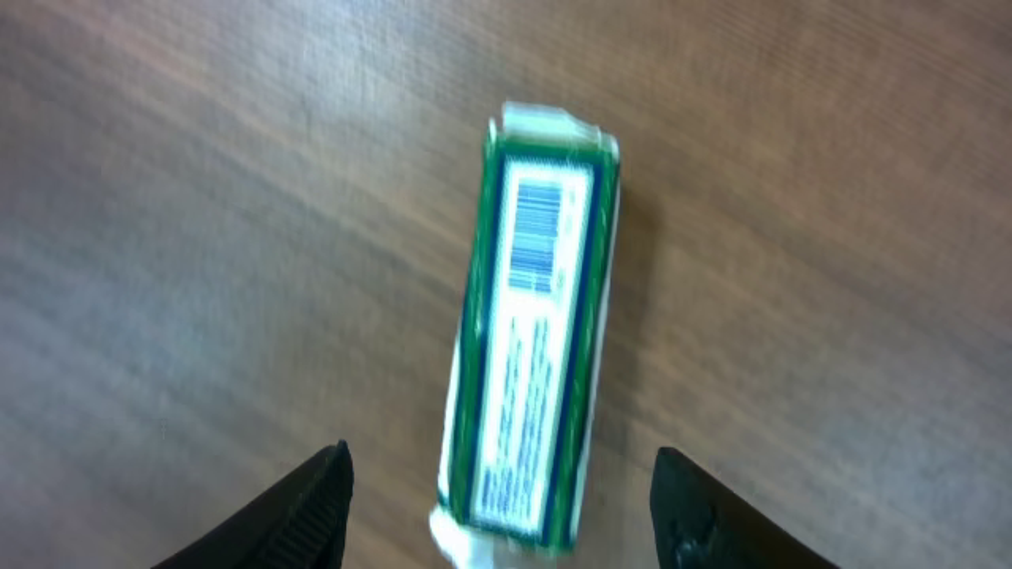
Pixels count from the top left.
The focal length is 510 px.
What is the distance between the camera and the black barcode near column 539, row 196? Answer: Maybe 10.4 centimeters.
